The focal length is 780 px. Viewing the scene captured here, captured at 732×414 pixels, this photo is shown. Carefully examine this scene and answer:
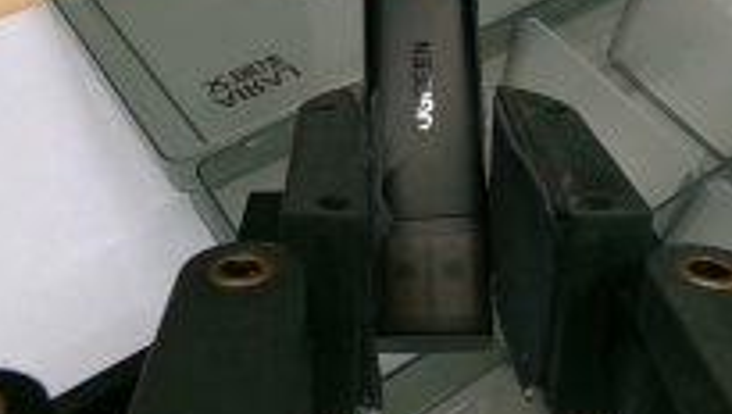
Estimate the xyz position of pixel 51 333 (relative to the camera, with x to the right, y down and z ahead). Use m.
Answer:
(-0.077, 0.031, 0.193)

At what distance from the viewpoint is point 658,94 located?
237 mm

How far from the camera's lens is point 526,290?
0.09 m

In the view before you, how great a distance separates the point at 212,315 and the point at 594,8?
0.628 feet

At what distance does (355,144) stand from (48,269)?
140 mm

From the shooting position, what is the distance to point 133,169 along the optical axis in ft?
0.73

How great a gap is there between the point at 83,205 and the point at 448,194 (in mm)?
145

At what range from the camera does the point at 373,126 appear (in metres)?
0.10

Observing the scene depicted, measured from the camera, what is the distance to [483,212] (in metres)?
0.10

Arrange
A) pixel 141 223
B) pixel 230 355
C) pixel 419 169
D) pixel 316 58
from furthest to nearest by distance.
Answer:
pixel 316 58, pixel 141 223, pixel 419 169, pixel 230 355

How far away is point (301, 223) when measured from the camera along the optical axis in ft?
0.26

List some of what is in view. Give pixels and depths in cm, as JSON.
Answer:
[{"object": "black USB stick", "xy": [426, 126], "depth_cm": 10.4}]

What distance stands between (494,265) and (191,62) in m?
0.16

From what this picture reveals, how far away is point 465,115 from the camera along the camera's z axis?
0.10 metres

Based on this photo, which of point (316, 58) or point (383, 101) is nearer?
point (383, 101)

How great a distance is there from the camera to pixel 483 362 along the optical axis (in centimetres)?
18.9

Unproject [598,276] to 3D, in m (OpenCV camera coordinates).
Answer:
(0.024, 0.007, 0.079)

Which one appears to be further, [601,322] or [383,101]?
[383,101]
